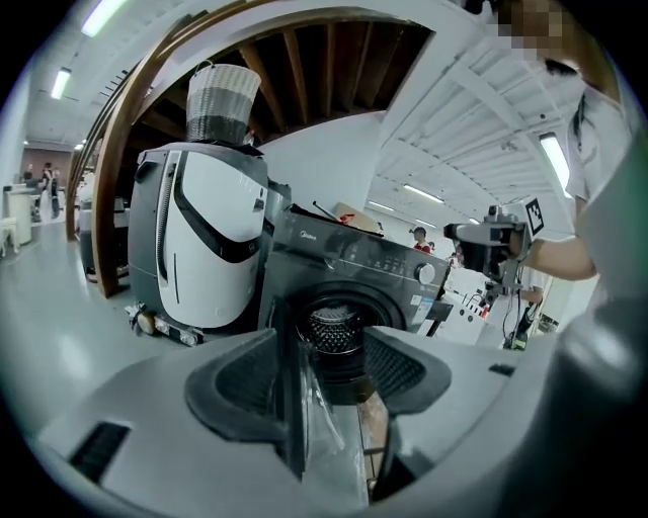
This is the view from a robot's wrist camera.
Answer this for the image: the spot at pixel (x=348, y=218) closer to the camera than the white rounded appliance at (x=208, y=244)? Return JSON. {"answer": false}
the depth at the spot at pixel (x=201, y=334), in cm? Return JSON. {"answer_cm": 59.6}
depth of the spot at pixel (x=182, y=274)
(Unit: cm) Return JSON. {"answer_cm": 51.5}
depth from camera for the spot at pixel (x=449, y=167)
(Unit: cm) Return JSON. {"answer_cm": 223.9}
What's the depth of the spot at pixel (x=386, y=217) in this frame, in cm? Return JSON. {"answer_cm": 629.5}
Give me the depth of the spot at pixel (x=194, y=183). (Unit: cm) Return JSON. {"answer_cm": 46.0}
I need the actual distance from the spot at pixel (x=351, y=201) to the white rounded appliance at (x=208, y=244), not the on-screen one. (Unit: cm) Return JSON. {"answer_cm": 169.6}
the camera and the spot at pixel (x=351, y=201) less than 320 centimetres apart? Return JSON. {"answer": true}
